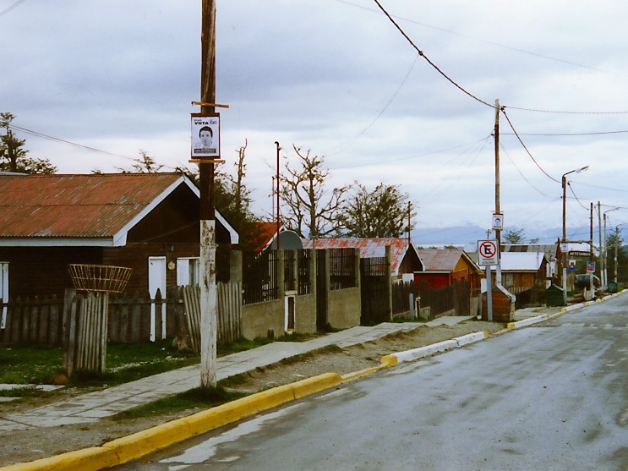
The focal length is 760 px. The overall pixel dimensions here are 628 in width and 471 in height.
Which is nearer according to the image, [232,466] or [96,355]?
[232,466]

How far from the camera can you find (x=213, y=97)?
380 inches

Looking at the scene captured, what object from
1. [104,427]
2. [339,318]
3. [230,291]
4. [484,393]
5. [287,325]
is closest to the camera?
[104,427]

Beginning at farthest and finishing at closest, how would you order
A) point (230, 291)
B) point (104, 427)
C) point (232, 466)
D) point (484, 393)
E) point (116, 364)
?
point (230, 291), point (116, 364), point (484, 393), point (104, 427), point (232, 466)

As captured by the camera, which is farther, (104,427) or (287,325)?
(287,325)

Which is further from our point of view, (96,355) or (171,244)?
(171,244)

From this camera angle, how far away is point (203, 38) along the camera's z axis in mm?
9746

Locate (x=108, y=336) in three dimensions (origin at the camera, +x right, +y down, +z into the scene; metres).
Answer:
(-4.34, 2.15, 16.14)

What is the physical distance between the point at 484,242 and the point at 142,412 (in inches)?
731

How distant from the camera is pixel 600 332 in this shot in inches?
906

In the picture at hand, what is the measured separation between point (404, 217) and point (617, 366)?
6161cm

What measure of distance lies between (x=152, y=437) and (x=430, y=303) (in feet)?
94.6

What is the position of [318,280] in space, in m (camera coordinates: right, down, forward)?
(0.12, 1.28, 21.69)

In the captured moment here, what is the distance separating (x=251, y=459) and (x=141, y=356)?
769 cm

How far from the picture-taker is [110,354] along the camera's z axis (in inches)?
568

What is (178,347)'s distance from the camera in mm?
14359

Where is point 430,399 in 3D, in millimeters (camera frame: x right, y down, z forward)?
(1565, 2200, 10131)

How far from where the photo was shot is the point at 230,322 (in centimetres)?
1562

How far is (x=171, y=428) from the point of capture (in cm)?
792

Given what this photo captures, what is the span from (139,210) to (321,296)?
6140 mm

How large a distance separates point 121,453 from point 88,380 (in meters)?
4.07

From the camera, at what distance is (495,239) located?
26750mm

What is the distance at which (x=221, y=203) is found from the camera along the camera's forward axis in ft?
117
